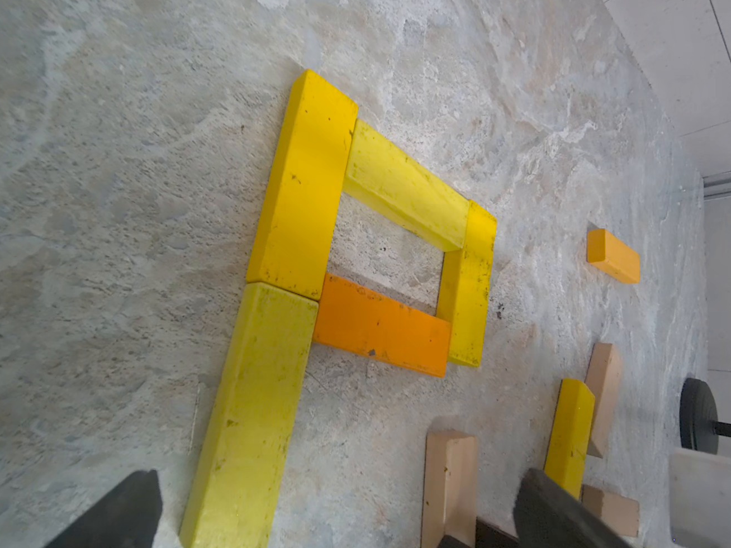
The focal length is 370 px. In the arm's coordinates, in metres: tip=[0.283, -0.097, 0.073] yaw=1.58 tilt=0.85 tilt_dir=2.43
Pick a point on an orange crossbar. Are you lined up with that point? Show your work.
Orange crossbar: at (378, 326)
Where the gripper would land, going straight down: (257, 438)
Offset right in the picture ≈ 0.057 m
Offset up in the picture ≈ 0.035 m
Picture right, in the arm's axes = (cos(yaw), sin(yaw)) = (cos(1.58), sin(1.58)) = (-0.009, 1.000)
Picture up, in the arm's axes = (-sin(yaw), cos(yaw)) = (-1.000, -0.009)
Move = offset right × picture right + offset up × picture up = 0.057 × (-0.009, 1.000) + 0.035 × (-1.000, -0.009) = (-0.036, 0.057) m
New position = tip + move = (0.283, -0.097) + (-0.036, 0.057) = (0.247, -0.040) m
Distance to move = √((-0.036)² + 0.057²) = 0.067 m
Lined up (within 0.02 m)? 0.067 ≥ 0.02, so no
